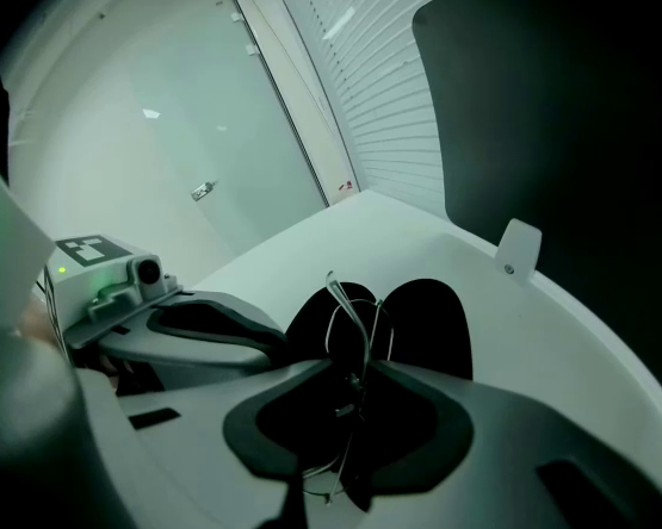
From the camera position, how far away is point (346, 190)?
1.53 m

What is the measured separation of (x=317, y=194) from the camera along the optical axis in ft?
4.42

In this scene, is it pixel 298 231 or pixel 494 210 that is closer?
pixel 494 210

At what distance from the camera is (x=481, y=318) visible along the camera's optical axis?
0.12 metres

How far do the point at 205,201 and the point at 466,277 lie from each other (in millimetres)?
1537

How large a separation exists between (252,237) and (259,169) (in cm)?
51.4

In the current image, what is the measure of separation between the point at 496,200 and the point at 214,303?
24.8 cm

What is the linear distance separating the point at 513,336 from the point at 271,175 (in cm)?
142.0

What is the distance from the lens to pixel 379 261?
0.751ft

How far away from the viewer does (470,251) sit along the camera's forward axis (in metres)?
0.17

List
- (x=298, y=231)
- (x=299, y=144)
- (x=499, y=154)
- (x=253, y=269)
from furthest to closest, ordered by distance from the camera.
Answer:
(x=299, y=144)
(x=298, y=231)
(x=253, y=269)
(x=499, y=154)

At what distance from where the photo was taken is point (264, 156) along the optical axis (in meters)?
1.12

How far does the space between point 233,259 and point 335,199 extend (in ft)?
3.30

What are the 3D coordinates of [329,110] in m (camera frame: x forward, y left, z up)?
(0.392, 0.012, 0.402)

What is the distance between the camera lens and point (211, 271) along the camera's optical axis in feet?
4.67

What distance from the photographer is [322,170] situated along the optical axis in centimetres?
137.6

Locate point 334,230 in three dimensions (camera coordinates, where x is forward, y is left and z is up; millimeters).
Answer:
(346, -6, 66)

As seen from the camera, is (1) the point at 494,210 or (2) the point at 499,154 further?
(1) the point at 494,210

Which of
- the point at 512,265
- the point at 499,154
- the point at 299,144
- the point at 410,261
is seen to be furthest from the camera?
the point at 299,144

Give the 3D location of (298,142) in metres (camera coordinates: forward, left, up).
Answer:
(1.126, 0.236, 0.847)

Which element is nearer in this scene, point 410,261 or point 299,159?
point 410,261

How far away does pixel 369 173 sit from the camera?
40.7cm

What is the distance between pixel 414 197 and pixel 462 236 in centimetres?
12.1
